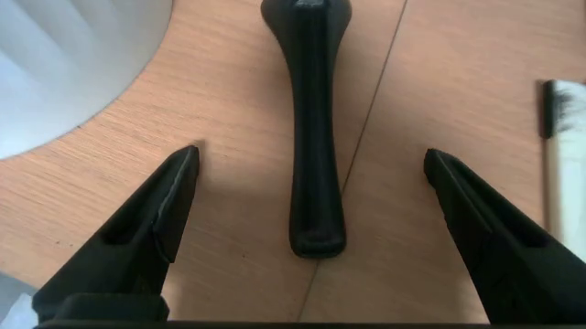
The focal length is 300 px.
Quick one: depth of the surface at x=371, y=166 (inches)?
5.5 inches
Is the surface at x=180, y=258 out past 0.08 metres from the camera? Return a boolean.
true
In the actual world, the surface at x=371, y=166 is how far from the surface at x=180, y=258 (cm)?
9.5 centimetres
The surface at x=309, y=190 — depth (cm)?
12.8 centimetres
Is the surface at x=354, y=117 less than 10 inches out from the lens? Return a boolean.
true
